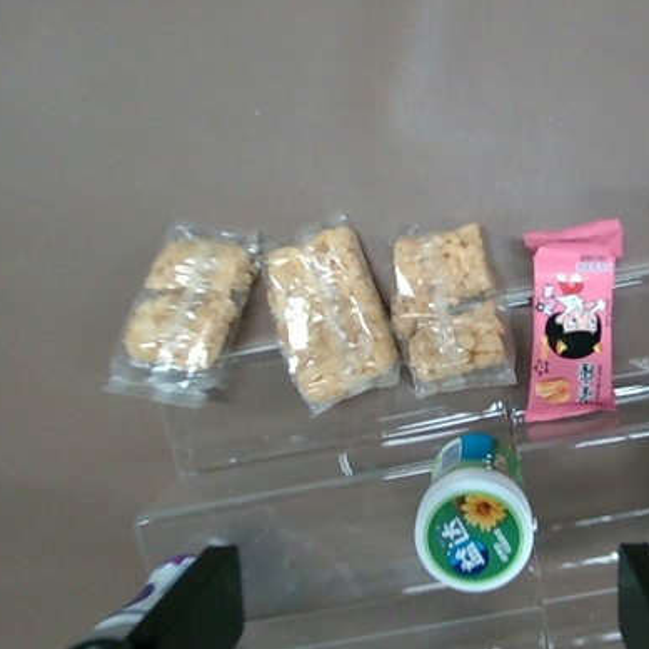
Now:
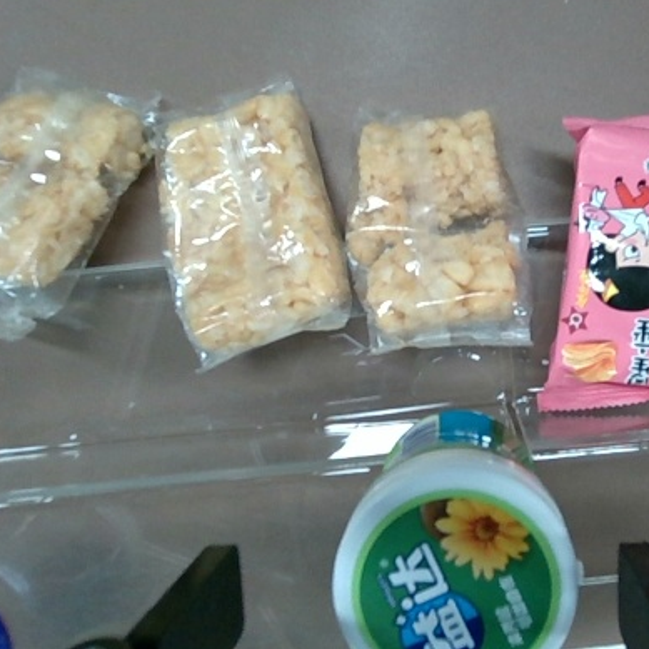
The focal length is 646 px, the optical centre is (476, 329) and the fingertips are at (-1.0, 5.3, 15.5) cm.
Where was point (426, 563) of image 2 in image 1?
[457, 526]
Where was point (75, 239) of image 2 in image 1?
[221, 337]
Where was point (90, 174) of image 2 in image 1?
[225, 295]
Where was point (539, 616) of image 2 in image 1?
[514, 546]
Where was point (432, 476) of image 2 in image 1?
[457, 484]
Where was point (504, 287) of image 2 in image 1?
[496, 350]
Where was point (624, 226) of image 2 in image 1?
[566, 306]
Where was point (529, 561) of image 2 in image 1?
[507, 521]
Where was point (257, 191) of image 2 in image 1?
[332, 296]
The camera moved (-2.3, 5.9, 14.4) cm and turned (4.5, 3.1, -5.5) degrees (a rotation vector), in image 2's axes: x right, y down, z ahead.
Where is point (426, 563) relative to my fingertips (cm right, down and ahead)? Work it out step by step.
In image 1: (457, 526)
Lens distortion: small
With the camera's turn undone = (457, 526) rotated by (-4.5, -3.1, 5.5) degrees = (399, 579)
Disparity in x = 399 − 426 = -27 px
Pixels from centre = 399 − 476 = -77 px
Depth = (focal length × move right − pixels from centre × move ahead) ÷ disparity = (646 × (-2.3) − (-77) × 14.4) ÷ (-27) = (-1485.8 − (-1108.8)) ÷ (-27) = -377 ÷ (-27) = 14.0 cm
Right of the camera = (x − centre x) × depth ÷ focal length = (426 − 476) × 14.0 ÷ 646 = -1.1 cm
Down from the camera = (y − centre y) × depth ÷ focal length = (563 − 329) × 14.0 ÷ 646 = 5.1 cm
Offset = (right, down, depth) − fingertips = (-1.1, 5.1, 14.0) − (-1.0, 5.3, 15.5) = (-0.1, -0.2, -1.5) cm
Would the fingertips close on that exact spot? yes
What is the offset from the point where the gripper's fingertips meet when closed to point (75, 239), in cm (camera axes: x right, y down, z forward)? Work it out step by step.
In image 1: (221, 337)
Lens distortion: small
With the camera's turn undone = (221, 337) rotated by (-4.5, -3.1, 5.5) degrees = (177, 362)
Disparity in y = 362 − 239 = 123 px
Pixels from centre = 362 − 329 = 33 px
Depth = (focal length × move down − pixels from centre × move ahead) ÷ disparity = (646 × 5.9 − 33 × 14.4) ÷ 123 = (3811.4 − 475.2) ÷ 123 = 3336.2 ÷ 123 = 27.1 cm
Right of the camera ≈ -17.0 cm
Down from the camera ≈ -3.9 cm
Offset = (right, down, depth) − fingertips = (-17.0, -3.9, 27.1) − (-1.0, 5.3, 15.5) = (-16.0, -9.2, 11.6) cm
Would the fingertips close on that exact spot? no
